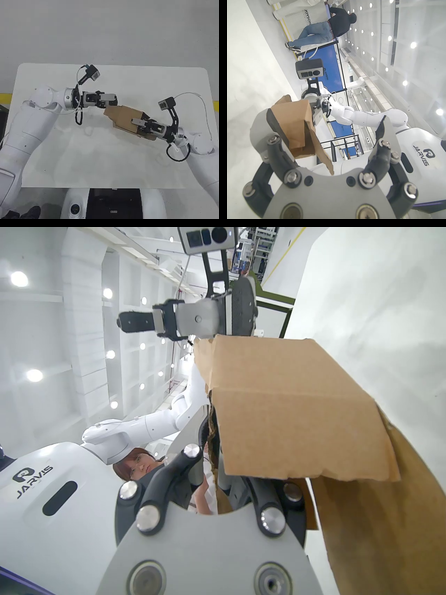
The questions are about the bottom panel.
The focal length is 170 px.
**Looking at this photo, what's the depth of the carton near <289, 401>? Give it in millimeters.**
69 mm

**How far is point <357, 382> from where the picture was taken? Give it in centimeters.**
22.5 cm

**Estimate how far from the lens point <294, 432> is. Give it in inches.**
2.5 in

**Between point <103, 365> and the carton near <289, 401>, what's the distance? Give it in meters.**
5.077 m

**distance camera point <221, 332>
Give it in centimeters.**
19.9 cm

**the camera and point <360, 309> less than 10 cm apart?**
nope

